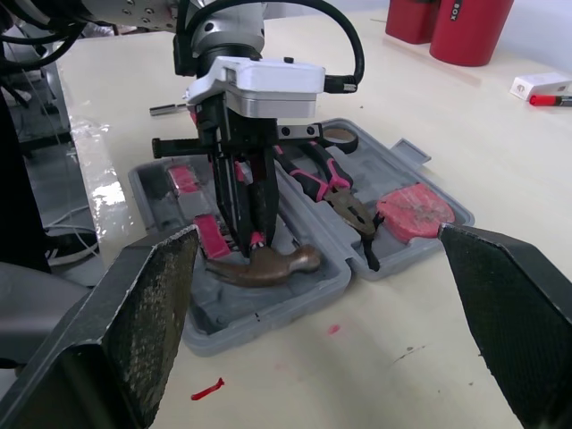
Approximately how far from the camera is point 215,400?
0.199 meters

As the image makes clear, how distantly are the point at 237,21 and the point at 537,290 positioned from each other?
0.215m

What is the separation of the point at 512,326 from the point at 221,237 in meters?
0.213

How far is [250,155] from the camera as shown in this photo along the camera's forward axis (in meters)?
0.241

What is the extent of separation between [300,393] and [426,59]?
64.1cm

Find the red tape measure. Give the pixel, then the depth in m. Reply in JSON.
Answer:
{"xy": [413, 209], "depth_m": 0.289}

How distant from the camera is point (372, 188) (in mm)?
319

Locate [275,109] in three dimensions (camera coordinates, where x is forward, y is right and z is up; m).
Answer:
(0.169, -0.005, 0.051)

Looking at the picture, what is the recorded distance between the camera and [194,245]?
98mm

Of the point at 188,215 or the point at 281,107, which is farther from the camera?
the point at 188,215

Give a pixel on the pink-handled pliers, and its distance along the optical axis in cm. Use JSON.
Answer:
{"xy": [334, 191], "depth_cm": 31.5}

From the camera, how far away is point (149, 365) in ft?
0.219

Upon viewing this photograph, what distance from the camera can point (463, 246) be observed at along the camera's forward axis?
90mm

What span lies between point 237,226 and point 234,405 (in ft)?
0.360

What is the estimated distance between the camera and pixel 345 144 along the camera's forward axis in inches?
14.43

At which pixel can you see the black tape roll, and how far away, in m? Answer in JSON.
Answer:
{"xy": [340, 138], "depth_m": 0.379}

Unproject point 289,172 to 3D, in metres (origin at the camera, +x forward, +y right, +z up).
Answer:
(0.330, 0.003, 0.041)

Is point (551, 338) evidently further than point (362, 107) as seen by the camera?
No

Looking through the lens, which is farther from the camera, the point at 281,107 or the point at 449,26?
the point at 449,26

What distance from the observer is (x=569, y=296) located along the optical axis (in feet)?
0.203

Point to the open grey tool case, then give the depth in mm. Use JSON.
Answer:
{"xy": [267, 313], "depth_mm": 215}
